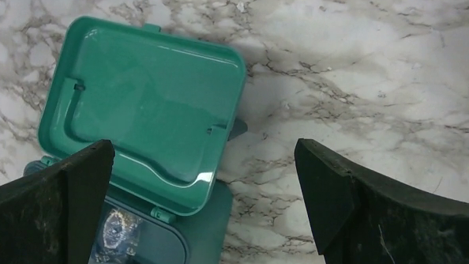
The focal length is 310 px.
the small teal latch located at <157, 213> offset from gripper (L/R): 5 centimetres left
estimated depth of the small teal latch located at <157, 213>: 28 centimetres
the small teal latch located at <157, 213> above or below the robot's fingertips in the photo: below
